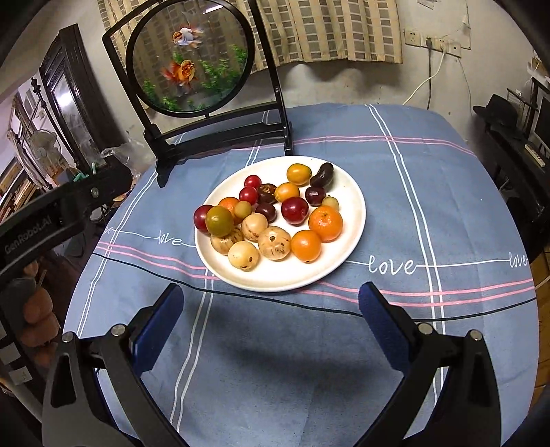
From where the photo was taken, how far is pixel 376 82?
765 mm

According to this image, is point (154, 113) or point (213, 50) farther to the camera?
point (154, 113)

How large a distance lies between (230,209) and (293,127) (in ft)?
1.04

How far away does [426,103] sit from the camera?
2.371ft

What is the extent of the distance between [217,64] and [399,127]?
1.388 feet

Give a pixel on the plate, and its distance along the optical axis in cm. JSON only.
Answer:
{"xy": [351, 193], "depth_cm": 30.0}

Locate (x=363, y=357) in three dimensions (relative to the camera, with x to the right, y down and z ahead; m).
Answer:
(0.098, 0.143, 0.180)

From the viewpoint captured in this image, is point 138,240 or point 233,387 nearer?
point 233,387

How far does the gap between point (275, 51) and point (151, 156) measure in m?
0.95

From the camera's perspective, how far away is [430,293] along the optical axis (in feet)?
0.64

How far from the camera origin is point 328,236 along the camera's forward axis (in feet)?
0.86

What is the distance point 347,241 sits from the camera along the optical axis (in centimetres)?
25.6

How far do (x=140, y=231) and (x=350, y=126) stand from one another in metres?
0.53

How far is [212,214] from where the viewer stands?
0.27 meters

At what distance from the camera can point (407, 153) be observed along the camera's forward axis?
333mm

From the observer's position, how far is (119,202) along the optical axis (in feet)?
3.58

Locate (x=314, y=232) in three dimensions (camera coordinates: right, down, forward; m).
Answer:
(0.052, 0.009, 0.258)

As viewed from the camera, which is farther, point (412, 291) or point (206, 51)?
point (206, 51)

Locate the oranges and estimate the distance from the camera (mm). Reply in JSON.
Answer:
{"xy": [316, 230], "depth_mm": 264}
